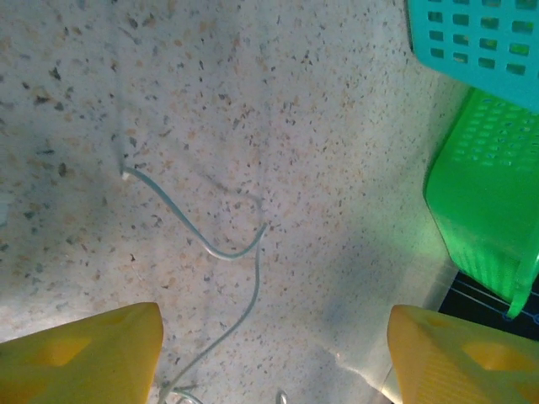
> What is the depth value of the green basket near [482, 189]?
around 250 mm
> State the gripper-frame displacement from the fingertips to the teal basket near [482, 42].
98 mm to the right / 70 mm up / 106 mm forward
> Where is the green basket near [482, 189] left-right relative to the gripper fingers, and how far?
159 mm to the right
